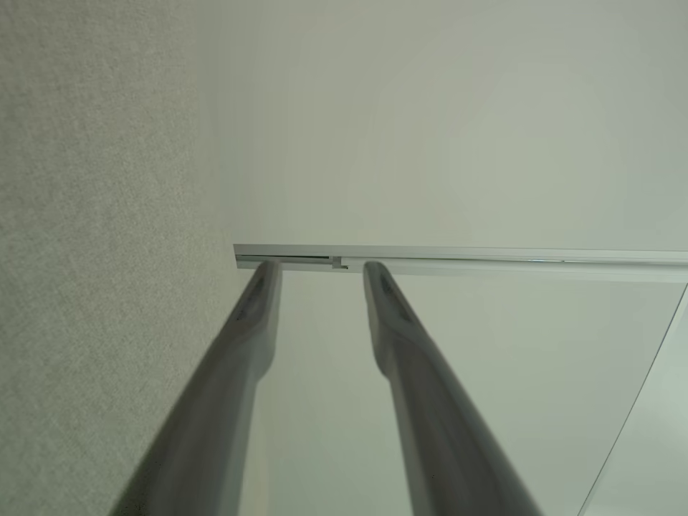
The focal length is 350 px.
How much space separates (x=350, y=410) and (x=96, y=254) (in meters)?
0.745

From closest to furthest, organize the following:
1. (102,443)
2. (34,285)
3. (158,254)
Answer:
(34,285) → (102,443) → (158,254)

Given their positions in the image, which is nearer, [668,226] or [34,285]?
[34,285]

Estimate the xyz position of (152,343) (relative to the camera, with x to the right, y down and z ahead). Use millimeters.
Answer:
(-124, 55, 224)

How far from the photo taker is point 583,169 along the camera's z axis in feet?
1.872

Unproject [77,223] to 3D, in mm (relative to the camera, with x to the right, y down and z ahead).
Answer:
(-129, -16, 163)

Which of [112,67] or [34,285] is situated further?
[112,67]

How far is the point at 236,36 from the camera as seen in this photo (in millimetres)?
545

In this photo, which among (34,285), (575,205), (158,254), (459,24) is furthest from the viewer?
(575,205)

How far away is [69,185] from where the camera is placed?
0.157 meters

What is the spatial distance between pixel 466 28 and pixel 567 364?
659mm

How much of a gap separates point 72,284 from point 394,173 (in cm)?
52.3

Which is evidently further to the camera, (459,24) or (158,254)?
(459,24)

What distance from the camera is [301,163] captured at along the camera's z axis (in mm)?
619

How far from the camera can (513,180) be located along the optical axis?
0.590 metres

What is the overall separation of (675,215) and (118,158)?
0.799 meters

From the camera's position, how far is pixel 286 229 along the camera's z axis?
0.671 metres

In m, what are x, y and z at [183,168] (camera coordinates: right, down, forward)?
(-0.126, -0.070, 0.270)

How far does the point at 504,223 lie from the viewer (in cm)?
62.0

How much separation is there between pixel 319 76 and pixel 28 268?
524 millimetres

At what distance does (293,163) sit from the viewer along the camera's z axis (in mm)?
620

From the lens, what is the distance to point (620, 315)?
680 mm

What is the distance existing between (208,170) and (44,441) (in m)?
0.238
